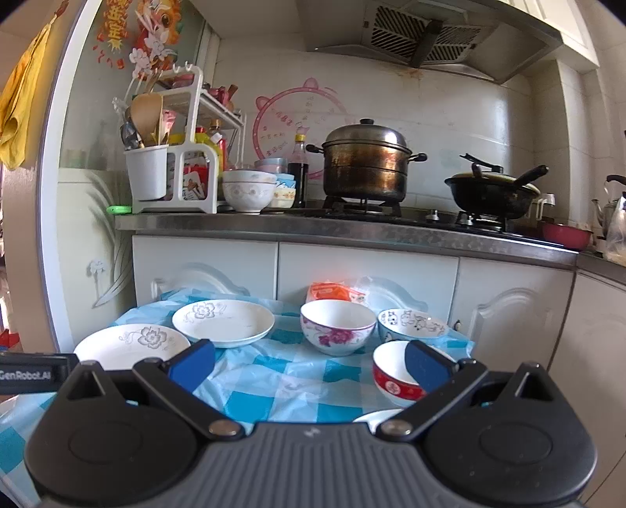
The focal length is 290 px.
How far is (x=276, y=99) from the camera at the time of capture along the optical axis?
0.964m

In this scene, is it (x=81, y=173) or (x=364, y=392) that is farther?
(x=81, y=173)

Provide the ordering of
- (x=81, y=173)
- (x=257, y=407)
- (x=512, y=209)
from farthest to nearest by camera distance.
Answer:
(x=512, y=209)
(x=81, y=173)
(x=257, y=407)

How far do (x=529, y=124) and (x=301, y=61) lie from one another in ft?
3.282

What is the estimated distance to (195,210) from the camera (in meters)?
0.591

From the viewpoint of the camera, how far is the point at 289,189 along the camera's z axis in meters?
0.710

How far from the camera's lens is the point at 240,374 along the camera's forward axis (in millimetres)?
354

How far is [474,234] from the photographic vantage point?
1.737 ft

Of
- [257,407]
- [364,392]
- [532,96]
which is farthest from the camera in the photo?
[532,96]

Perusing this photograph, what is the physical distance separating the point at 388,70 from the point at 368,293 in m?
0.916

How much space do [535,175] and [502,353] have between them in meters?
0.435

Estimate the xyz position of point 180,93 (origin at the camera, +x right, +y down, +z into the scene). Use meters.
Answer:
(-0.300, -0.405, 0.519)

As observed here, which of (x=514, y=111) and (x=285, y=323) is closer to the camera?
(x=285, y=323)

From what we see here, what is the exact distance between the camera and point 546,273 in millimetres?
547

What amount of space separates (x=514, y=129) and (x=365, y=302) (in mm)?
1067

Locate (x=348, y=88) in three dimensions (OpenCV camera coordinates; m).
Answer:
(0.131, -0.692, 0.934)

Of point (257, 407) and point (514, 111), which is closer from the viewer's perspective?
point (257, 407)

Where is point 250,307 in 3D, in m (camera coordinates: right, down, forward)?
(-0.119, 0.066, 0.540)

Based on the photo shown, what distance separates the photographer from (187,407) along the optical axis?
0.201ft

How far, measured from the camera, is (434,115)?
0.928 metres

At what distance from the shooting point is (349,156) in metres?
0.678

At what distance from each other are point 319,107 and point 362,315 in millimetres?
837

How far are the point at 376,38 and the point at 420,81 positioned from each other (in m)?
0.241
